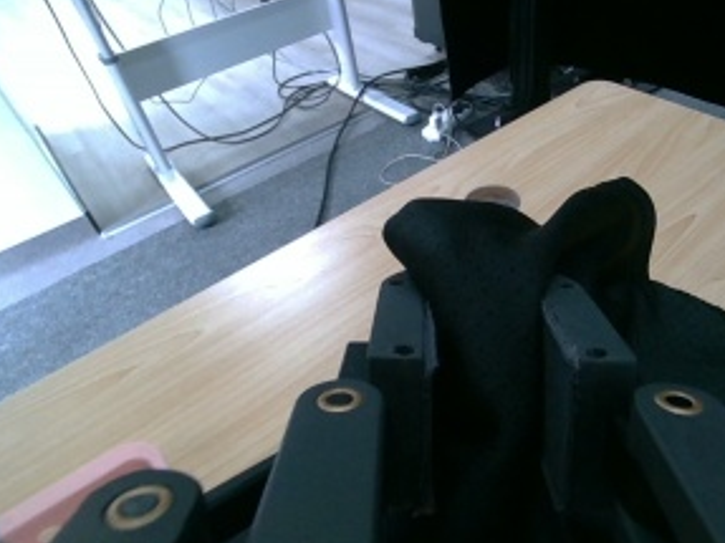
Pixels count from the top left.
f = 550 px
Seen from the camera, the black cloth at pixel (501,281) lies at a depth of 0.10 m.
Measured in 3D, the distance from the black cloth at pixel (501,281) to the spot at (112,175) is 2.11 m.
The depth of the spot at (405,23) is 2.65 m.
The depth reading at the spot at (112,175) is 1.99 m.
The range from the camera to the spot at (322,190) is 1.71 m.
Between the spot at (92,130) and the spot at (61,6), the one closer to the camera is the spot at (61,6).
